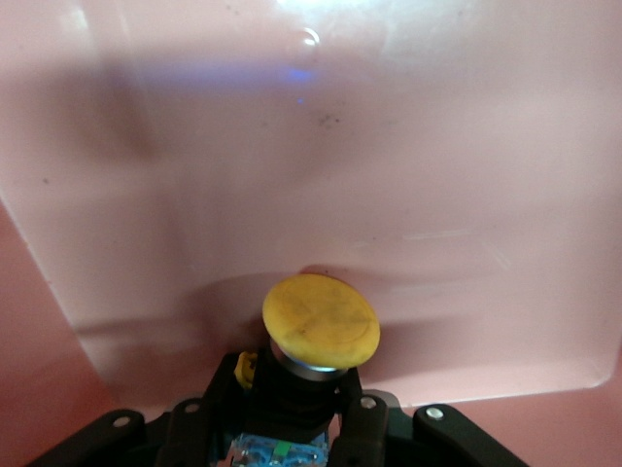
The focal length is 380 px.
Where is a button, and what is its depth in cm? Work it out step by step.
Pixel: (321, 331)
Edges: (262, 312), (379, 329)
Apparent size = sqrt((379 - 262)^2 + (329 - 312)^2) = 118 px
Actual size: about 4.0 cm
Distance from the camera = focal length * actual size / apparent size = 380 * 4.0 / 118 = 12.9 cm
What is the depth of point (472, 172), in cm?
12.0
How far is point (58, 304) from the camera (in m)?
0.146
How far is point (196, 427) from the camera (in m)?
0.103
